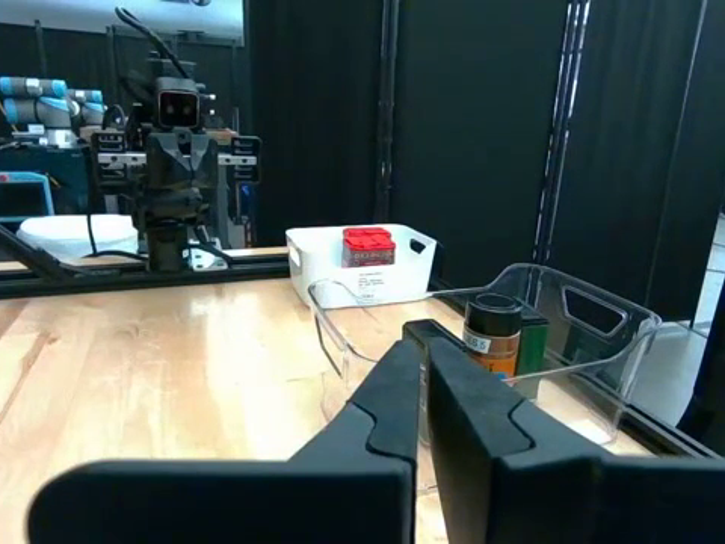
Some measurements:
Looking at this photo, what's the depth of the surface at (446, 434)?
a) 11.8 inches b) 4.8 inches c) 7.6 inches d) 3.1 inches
d
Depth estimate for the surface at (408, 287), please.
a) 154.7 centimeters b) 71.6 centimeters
b
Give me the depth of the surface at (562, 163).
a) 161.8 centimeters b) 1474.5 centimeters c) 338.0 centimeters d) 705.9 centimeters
a
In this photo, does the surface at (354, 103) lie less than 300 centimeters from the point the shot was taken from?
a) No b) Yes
b
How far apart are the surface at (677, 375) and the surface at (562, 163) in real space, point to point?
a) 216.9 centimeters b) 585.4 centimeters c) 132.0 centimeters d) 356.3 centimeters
c
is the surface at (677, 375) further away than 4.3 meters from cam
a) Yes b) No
b
